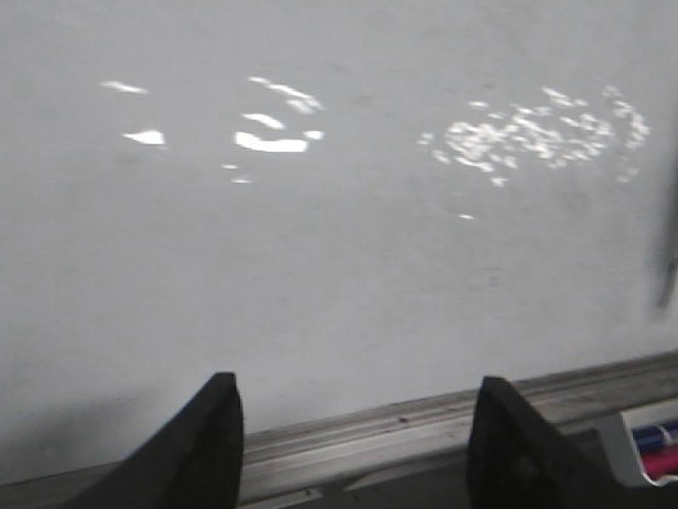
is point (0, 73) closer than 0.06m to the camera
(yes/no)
No.
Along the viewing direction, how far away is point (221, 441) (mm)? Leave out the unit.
94
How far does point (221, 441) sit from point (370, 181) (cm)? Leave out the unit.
10.0
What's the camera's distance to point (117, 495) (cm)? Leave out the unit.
7.6
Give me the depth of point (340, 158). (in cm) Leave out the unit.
17.2
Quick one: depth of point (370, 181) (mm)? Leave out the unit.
178
